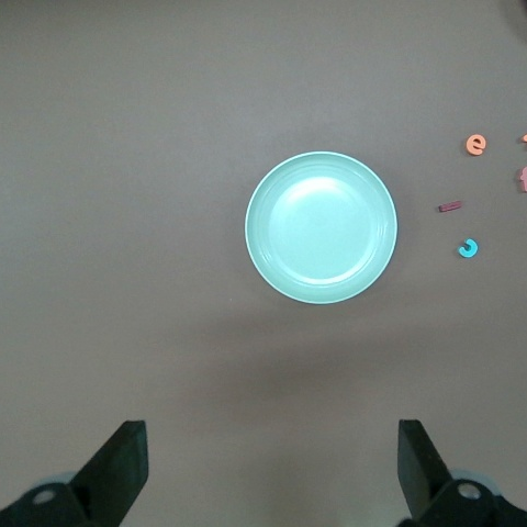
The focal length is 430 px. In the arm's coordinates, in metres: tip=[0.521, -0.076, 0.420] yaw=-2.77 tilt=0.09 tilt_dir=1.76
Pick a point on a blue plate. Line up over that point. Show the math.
Blue plate: at (321, 214)
Going straight down, the gripper lands at: (298, 260)
Gap right in the image ≈ 0.031 m
Gap up in the image ≈ 0.061 m
Image right, in the arm's axes = (cos(yaw), sin(yaw)) = (cos(-2.77), sin(-2.77)) = (-0.932, -0.363)
Image up, in the arm's axes = (-sin(yaw), cos(yaw)) = (0.363, -0.932)
Move = gap right × image right + gap up × image up = 0.031 × (-0.932, -0.363) + 0.061 × (0.363, -0.932) = (-0.007, -0.068) m
New position = tip + move = (0.521, -0.076) + (-0.007, -0.068) = (0.514, -0.144) m
Length of the move = √((-0.007)² + (-0.068)²) = 0.068 m
Lined up before the move (within 0.02 m)? 0.068 ≥ 0.02, so no
